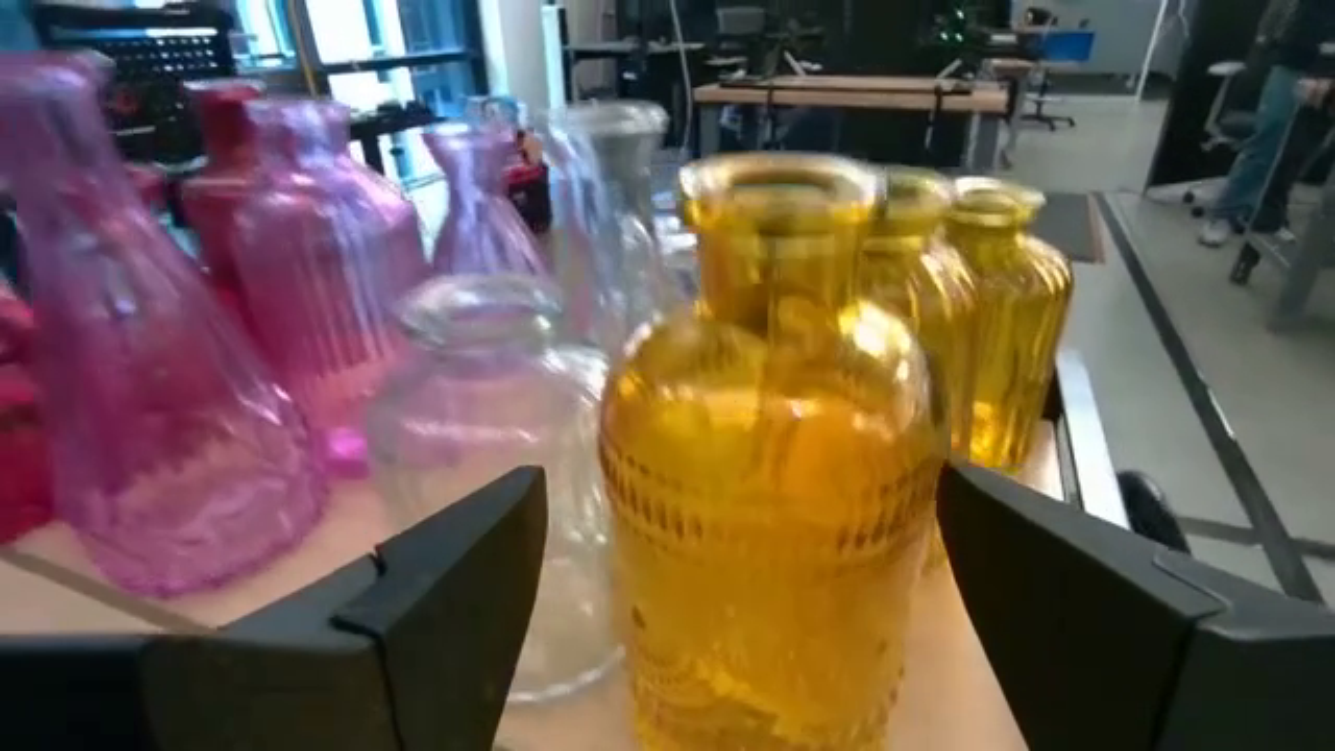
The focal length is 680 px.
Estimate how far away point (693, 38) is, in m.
3.323
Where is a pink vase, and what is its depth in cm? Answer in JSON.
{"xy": [192, 493], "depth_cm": 19.6}
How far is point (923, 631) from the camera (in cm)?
18.3
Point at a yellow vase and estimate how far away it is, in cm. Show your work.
Position in the image: (772, 447)
Edge pixels: (601, 452), (943, 452)
Size in pixels = 943 − 601 = 342 px
Actual size ≈ 5.5 cm
Distance = focal length × actual size ÷ size in pixels = 680 × 5.5 ÷ 342 = 10.9 cm
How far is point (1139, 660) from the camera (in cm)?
6.5
